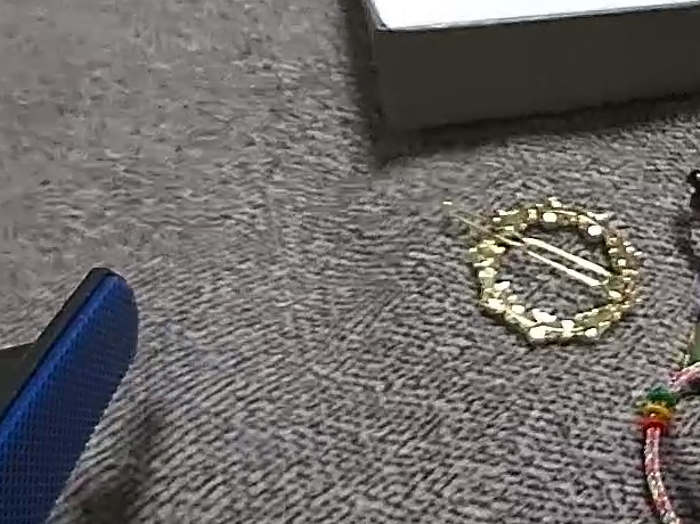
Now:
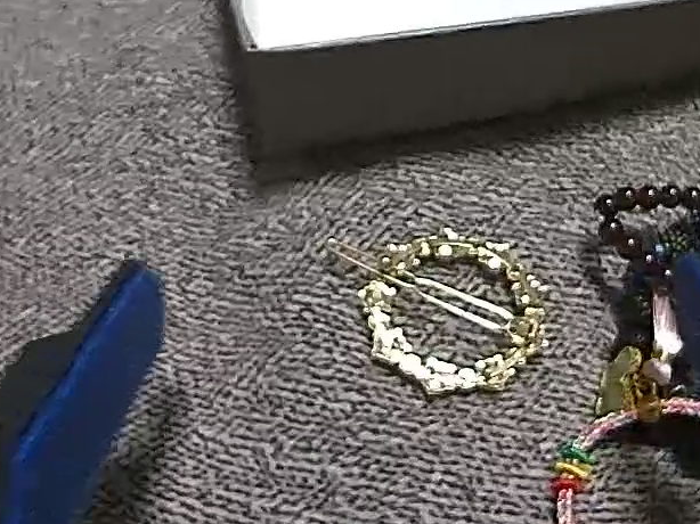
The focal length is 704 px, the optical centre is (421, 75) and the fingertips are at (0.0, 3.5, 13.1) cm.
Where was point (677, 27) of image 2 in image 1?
out of view
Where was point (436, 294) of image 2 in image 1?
[541, 253]
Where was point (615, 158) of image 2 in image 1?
out of view
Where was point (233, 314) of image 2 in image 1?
[350, 271]
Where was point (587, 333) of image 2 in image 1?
[677, 297]
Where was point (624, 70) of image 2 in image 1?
out of view
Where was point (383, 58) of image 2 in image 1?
[498, 42]
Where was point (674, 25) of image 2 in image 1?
out of view
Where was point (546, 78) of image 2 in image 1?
[645, 69]
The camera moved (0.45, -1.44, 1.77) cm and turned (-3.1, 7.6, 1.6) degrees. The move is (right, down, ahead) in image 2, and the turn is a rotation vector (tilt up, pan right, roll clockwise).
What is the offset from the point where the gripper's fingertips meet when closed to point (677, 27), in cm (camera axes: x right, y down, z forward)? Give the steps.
In image 1: out of view, so can't triangulate
Depth by eye ~ 17.7 cm
Right of the camera ~ 6.8 cm
Down from the camera ~ -1.3 cm
From the fingertips = (right, down, depth) - fingertips = (6.8, -1.3, 17.7) - (0.0, 3.5, 13.1) = (6.8, -4.8, 4.6) cm
Would the fingertips close on that exact spot? no
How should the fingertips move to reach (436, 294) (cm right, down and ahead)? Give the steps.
In image 1: (541, 253)
Lens distortion: small
Corrected for the turn = (541, 253) rotated by (3.1, -7.6, -1.6) degrees = (450, 209)
Parallax in y = 209 - 294 = -85 px
Pixels from centre = 209 - 75 = 134 px
Depth = (focal length * move down - pixels from centre * move ahead) / parallax = (704 * (-1.44) - 134 * 1.77) / (-85) = (-1013.76 - 237.18) / (-85) = -1250.94 / (-85) = 14.7 cm
Right of the camera = (x - centre x) * depth / focal length = (436 - 421) * 14.7 / 704 = 0.3 cm
Down from the camera = (y - centre y) * depth / focal length = (294 - 75) * 14.7 / 704 = 4.6 cm
From the fingertips = (right, down, depth) - fingertips = (0.3, 4.6, 14.7) - (0.0, 3.5, 13.1) = (0.3, 1.1, 1.6) cm
Would the fingertips close on that exact spot? maybe
